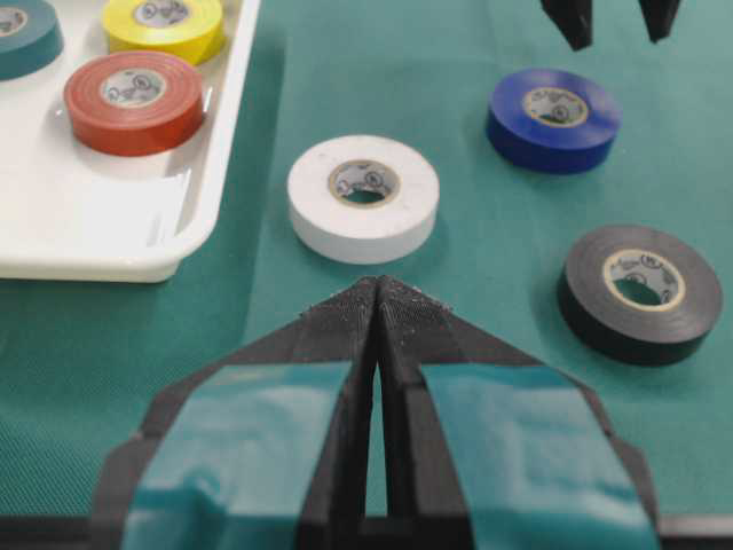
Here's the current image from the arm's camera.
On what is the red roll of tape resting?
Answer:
The red roll of tape is resting on a white tray.
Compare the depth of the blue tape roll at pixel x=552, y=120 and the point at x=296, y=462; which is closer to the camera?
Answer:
The point at x=296, y=462
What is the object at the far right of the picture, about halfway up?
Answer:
It is a roll of black tape.
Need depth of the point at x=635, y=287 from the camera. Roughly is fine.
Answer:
31 centimeters
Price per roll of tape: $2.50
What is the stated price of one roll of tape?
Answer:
$2.50 per roll
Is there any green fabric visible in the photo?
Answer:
Yes, there is.
